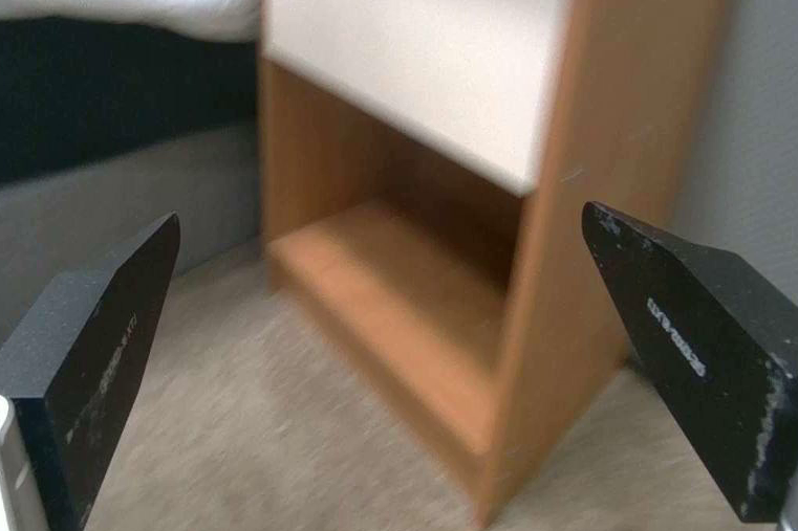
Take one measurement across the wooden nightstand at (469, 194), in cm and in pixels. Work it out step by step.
True size ≈ 50.7 cm
Edge pixels: (262, 185), (672, 204)
Apparent size = √((672 − 262)² + (204 − 185)²) = 410 px
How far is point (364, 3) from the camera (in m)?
0.505
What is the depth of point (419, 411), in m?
0.563
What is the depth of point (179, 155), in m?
0.691
